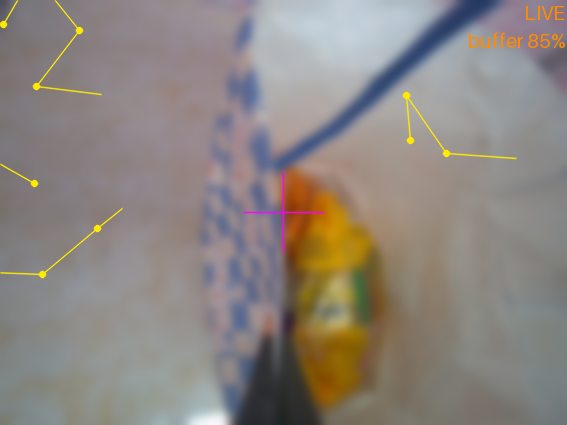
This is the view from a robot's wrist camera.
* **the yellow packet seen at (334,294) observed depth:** 221 mm.
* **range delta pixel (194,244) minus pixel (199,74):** -72 mm.
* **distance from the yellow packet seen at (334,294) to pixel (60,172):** 365 mm.
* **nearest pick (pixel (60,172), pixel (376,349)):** Pixel (376,349).
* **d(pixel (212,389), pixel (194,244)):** 166 mm.
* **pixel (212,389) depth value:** 281 mm.
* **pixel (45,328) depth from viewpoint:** 254 mm.
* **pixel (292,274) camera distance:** 252 mm.
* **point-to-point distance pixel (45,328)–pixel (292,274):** 279 mm.
